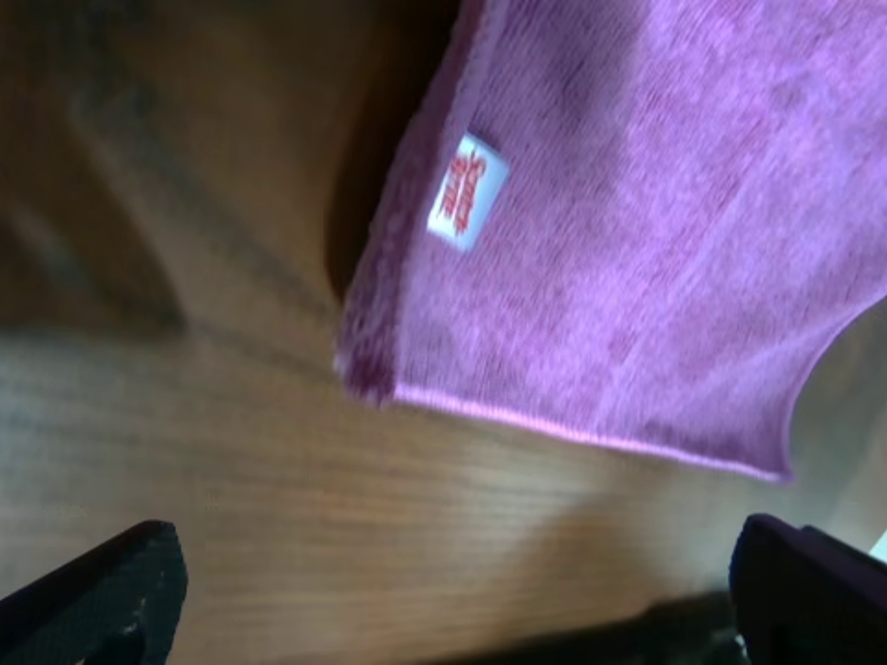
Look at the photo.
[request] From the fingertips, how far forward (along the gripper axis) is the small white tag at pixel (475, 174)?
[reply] Roughly 60 mm
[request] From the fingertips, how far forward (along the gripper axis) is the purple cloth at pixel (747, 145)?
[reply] Roughly 126 mm
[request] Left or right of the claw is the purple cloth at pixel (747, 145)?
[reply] Right
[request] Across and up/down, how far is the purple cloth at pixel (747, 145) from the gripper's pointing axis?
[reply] 96 mm right, 43 mm up
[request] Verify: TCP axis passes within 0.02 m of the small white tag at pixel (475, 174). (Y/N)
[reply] N
